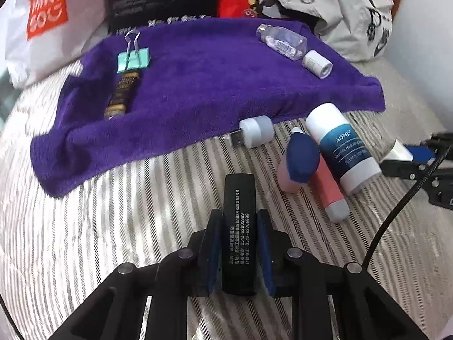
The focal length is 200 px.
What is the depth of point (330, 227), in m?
0.131
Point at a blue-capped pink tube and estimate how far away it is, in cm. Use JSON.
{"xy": [307, 167], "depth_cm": 11.8}
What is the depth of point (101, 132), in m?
0.115
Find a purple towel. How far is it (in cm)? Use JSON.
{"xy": [209, 83], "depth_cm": 19.8}
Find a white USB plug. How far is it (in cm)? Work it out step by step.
Pixel: (255, 136)
Edges: (229, 138), (273, 126)
Size in the image = √((273 − 229)² + (138 − 126)²) = 46 px
Actual size ≈ 3.6 cm
Depth = focal length × actual size / size in the image = 200 × 3.6 / 46 = 15.7 cm
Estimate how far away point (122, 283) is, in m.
0.053
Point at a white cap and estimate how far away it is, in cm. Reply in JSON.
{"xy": [318, 64], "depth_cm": 21.8}
